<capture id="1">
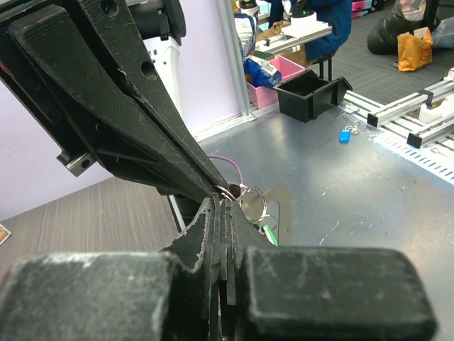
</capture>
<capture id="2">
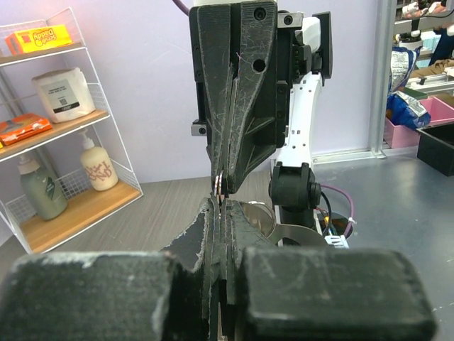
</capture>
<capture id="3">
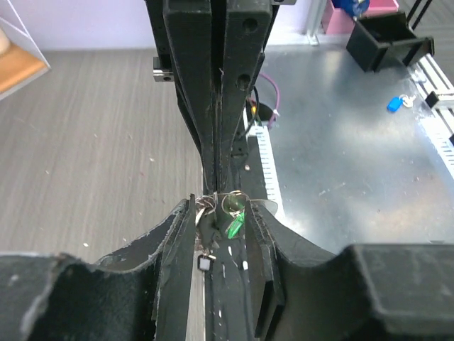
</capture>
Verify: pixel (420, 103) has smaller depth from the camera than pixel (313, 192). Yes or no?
no
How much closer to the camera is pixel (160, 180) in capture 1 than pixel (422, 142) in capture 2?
49.9 centimetres
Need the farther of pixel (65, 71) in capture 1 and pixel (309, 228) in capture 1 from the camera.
pixel (309, 228) in capture 1
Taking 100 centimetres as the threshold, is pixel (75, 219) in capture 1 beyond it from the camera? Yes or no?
no
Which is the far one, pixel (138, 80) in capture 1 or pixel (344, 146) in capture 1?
pixel (344, 146) in capture 1
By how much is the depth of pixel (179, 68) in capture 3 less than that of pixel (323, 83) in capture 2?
40.2 centimetres
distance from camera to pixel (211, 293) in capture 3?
41.1 centimetres
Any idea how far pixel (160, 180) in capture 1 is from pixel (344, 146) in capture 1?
55.2 centimetres
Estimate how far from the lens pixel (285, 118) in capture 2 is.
20.8 centimetres
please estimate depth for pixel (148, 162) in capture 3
53.1 centimetres
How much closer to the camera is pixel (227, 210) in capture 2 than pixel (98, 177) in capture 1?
62.7 centimetres
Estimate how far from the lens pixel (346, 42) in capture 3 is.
74.2 centimetres
